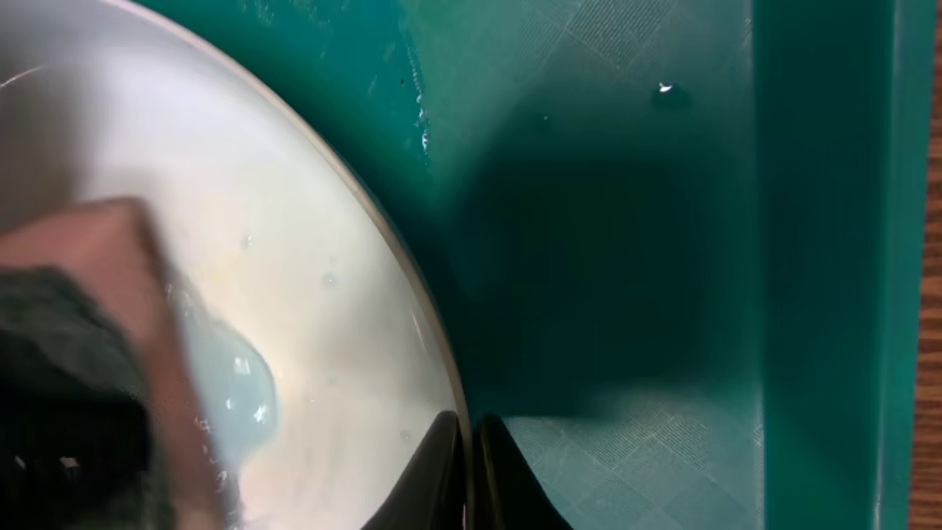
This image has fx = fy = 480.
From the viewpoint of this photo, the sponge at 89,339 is 108 millimeters away.
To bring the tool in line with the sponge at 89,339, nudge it left.
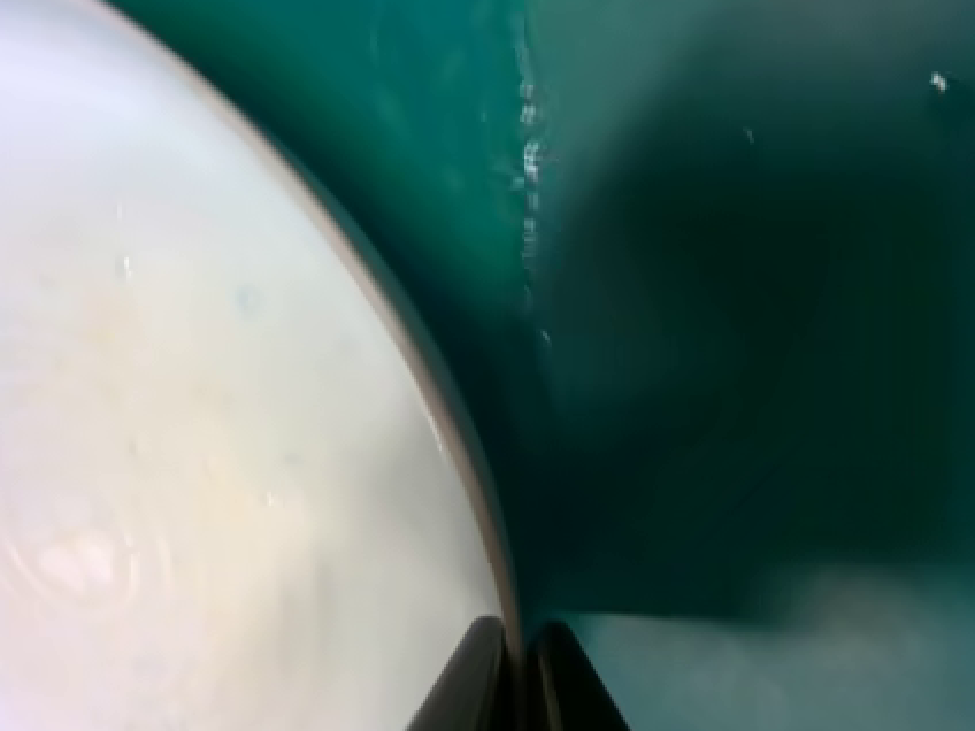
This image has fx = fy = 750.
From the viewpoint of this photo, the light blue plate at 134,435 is 114 millimeters away.
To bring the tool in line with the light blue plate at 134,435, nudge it left.
